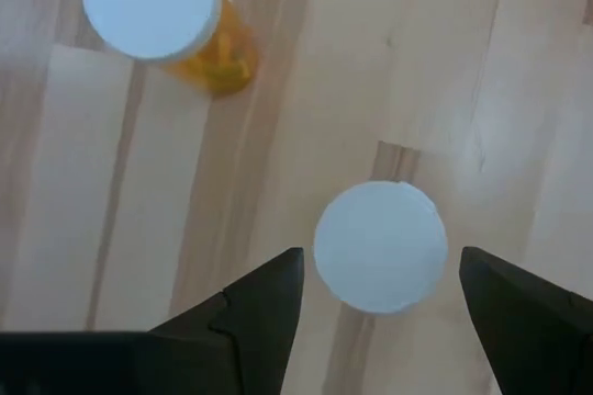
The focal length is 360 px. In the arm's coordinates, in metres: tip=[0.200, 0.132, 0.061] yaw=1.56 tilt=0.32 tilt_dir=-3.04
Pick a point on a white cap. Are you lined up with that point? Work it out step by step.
White cap: at (381, 245)
Where the gripper would land: (381, 253)
Error right in the image ≈ 0.000 m
Error up in the image ≈ 0.003 m
Image right, in the arm's axes = (cos(yaw), sin(yaw)) = (cos(1.56), sin(1.56)) = (0.011, 1.000)
Image up, in the arm's axes = (-sin(yaw), cos(yaw)) = (-1.000, 0.011)
Move = error right · image right + error up · image up = 0.000 · (0.011, 1.000) + 0.003 · (-1.000, 0.011) = (-0.003, 0.000) m
New position = tip + move = (0.200, 0.132) + (-0.003, 0.000) = (0.197, 0.132) m
Distance to move = √((-0.003)² + 0.000²) = 0.003 m
Lined up (within 0.02 m)? 0.003 < 0.02, so yes
